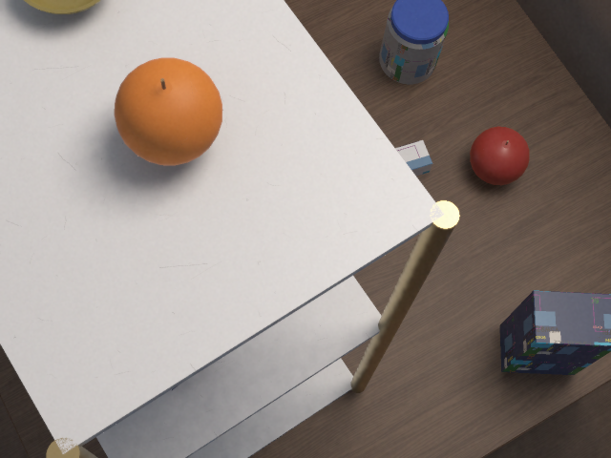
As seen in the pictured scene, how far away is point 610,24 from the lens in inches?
53.21

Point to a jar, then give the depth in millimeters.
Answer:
(413, 39), 1289 millimeters

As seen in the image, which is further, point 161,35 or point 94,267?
point 161,35

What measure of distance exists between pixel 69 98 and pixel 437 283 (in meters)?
0.74

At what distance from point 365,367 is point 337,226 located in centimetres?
48.4

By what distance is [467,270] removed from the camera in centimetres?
130.7

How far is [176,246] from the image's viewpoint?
2.087 ft

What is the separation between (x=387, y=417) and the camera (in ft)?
4.04

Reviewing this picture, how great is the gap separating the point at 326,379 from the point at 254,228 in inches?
24.77

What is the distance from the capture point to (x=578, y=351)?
3.717 ft

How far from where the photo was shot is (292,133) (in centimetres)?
66.9

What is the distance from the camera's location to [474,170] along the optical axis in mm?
1323

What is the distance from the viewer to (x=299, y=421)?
1217 millimetres

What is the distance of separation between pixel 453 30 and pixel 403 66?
14.1 centimetres

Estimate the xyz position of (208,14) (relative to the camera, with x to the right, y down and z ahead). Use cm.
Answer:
(-7.2, -15.9, 69.9)

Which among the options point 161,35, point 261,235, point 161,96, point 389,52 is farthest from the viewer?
point 389,52

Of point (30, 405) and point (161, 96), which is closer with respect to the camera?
point (161, 96)

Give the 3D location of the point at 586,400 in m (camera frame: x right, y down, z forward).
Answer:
(0.641, 0.391, 2.149)
